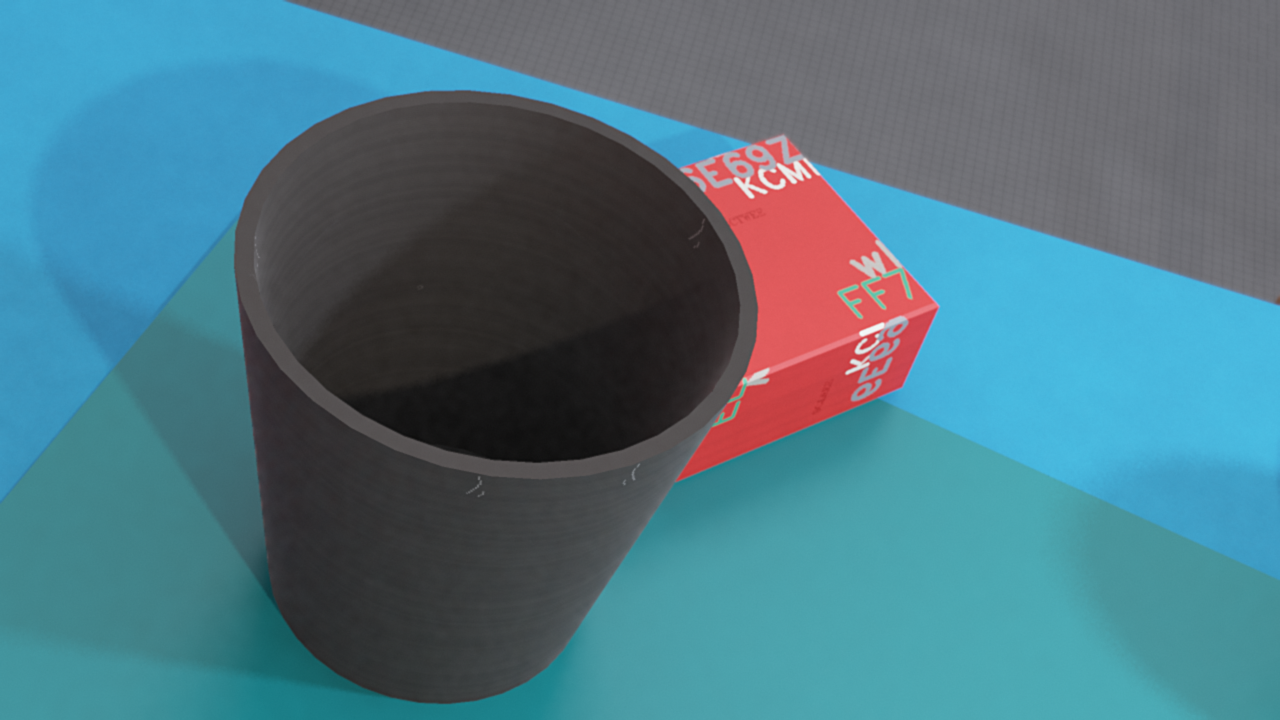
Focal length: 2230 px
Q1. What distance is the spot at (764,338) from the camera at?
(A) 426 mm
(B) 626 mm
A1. A

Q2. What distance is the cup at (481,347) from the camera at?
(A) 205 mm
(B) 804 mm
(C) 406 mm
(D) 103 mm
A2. C

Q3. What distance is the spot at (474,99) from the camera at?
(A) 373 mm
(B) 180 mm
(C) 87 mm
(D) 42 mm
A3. A

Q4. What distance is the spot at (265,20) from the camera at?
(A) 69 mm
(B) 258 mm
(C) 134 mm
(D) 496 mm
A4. D

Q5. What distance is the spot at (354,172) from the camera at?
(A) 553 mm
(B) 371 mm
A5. B

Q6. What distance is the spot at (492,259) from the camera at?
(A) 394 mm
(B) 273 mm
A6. A

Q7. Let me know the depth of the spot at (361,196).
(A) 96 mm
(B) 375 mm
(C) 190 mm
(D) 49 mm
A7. B

